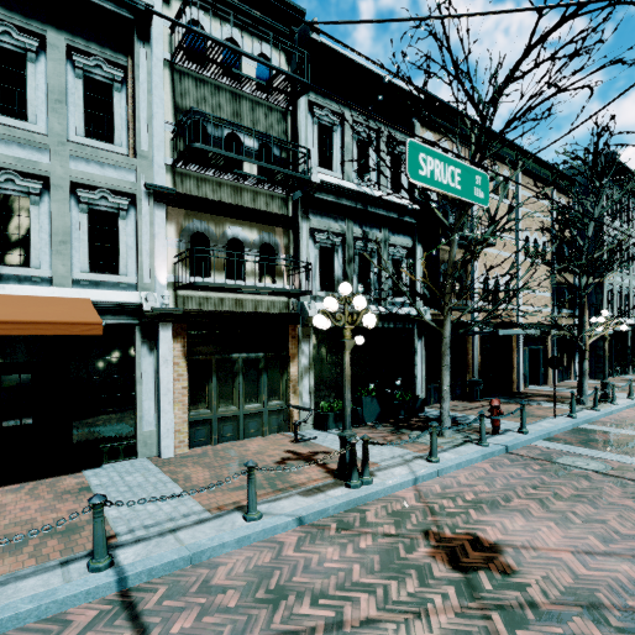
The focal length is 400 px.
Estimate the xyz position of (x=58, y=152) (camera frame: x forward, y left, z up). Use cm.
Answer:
(824, 524, 330)

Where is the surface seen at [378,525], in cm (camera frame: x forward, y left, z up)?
(567, -91, -310)

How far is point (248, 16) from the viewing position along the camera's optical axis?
11324 mm

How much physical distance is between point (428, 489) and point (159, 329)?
6.57m

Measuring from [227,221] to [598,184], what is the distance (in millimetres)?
14297

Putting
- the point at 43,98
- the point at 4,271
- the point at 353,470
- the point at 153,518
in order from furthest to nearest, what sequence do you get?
1. the point at 43,98
2. the point at 4,271
3. the point at 353,470
4. the point at 153,518

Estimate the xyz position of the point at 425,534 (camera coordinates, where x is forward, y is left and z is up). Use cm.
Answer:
(539, -153, -308)

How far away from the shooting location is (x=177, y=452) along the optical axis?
9126mm

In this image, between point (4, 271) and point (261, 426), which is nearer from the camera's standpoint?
point (4, 271)

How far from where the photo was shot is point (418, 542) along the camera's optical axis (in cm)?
515

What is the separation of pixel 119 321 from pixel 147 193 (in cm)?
303

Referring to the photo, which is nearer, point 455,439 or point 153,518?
point 153,518

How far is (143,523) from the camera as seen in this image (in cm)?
552

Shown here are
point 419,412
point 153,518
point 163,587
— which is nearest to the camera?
point 163,587

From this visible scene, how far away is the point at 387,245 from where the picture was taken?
13.8m

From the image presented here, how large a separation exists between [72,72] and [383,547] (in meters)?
11.1

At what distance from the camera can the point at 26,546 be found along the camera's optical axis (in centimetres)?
495

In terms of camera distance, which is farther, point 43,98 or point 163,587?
point 43,98

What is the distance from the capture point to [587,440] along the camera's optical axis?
10335 mm

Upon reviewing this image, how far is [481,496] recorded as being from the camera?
6.72 meters

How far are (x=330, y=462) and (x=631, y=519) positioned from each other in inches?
202

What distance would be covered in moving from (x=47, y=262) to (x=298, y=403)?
6.88m

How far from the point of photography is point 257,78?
11.7m
